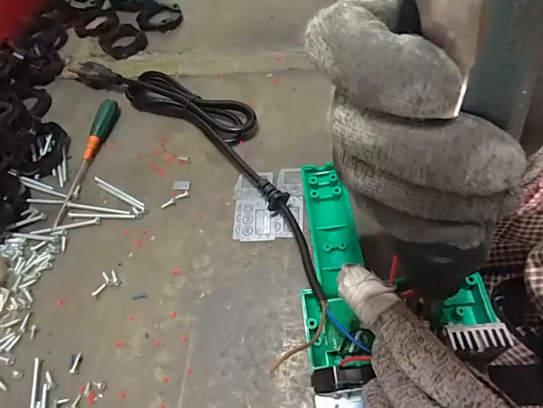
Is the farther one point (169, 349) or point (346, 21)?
point (169, 349)

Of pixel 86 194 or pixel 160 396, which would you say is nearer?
pixel 160 396

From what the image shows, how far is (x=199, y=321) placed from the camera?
265 millimetres

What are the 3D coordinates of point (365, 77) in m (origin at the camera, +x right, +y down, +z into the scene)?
(0.026, -0.035, 0.101)

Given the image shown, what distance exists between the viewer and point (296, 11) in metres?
0.454

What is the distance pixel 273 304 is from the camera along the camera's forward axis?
0.267 metres

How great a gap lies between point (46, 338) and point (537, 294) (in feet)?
1.215

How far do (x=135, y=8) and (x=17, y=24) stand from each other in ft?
0.517

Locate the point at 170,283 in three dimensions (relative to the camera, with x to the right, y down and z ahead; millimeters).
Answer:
(-80, 63, 283)

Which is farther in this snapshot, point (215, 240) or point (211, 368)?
point (215, 240)

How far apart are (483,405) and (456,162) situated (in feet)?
0.324

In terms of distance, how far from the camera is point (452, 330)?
19.4 centimetres

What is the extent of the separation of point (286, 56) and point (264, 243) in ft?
0.774

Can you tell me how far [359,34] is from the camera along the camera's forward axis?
0.100 m

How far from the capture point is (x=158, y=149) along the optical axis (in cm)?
35.7

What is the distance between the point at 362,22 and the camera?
0.103m

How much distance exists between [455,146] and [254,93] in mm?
304

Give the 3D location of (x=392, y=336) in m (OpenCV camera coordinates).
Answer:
(0.052, 0.056, 0.152)

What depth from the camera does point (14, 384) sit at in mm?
252

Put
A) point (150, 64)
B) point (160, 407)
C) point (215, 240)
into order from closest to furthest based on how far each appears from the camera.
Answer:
1. point (160, 407)
2. point (215, 240)
3. point (150, 64)

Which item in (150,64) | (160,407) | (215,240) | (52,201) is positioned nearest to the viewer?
(160,407)

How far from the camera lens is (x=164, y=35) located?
45.5 centimetres

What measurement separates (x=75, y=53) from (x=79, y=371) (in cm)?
38.7
